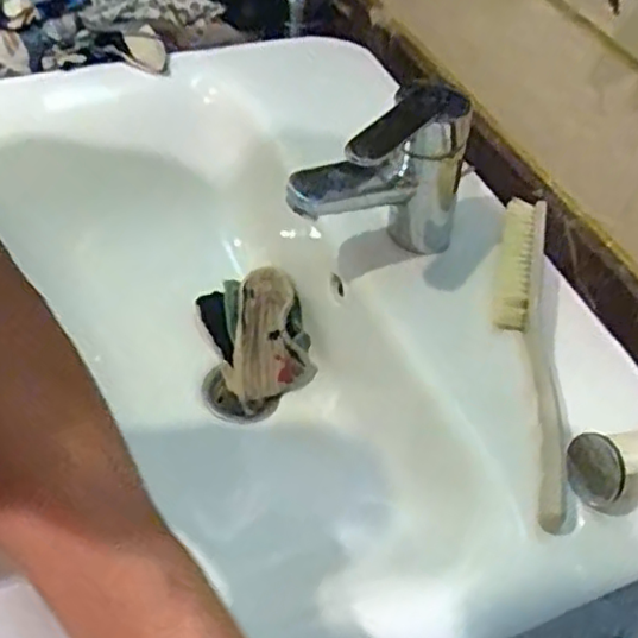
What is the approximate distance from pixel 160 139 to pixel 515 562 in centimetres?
45.4

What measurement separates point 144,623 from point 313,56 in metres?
0.59

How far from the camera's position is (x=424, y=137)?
0.48m

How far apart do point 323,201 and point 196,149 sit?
9.02 inches

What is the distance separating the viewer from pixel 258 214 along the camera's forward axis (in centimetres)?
65.2

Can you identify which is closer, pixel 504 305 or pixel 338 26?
pixel 504 305

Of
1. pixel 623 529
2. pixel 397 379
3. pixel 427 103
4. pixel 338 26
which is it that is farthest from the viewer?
pixel 338 26

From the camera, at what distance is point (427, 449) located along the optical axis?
512 millimetres

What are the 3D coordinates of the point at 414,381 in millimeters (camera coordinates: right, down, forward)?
(64, 43, 523)

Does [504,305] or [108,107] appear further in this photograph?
[108,107]

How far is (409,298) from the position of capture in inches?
20.98

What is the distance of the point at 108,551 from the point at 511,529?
251 mm

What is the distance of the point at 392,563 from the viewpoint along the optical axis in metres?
0.45

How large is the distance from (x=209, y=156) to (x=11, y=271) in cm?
37.1

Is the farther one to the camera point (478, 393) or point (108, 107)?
point (108, 107)

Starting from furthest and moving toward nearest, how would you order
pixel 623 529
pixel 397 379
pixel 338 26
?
pixel 338 26 > pixel 397 379 > pixel 623 529

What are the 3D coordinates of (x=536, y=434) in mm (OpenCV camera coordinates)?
(126, 67, 452)

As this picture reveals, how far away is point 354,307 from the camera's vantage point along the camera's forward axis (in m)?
0.57

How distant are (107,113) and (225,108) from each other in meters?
0.10

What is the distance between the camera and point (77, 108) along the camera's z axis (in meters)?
0.66

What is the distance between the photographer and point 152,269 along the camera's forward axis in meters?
0.66

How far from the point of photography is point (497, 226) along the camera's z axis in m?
0.55

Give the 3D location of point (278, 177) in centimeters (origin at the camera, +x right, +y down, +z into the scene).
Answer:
(-3.3, -11.3, 63.5)
